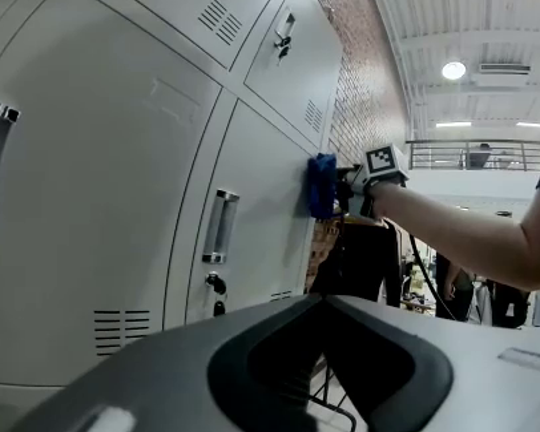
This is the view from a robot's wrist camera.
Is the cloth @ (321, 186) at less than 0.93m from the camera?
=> yes
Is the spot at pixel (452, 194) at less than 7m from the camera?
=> yes
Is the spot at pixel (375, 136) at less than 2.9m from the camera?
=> yes
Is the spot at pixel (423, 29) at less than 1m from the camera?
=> no
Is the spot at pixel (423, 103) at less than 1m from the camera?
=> no
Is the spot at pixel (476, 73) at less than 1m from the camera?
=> no
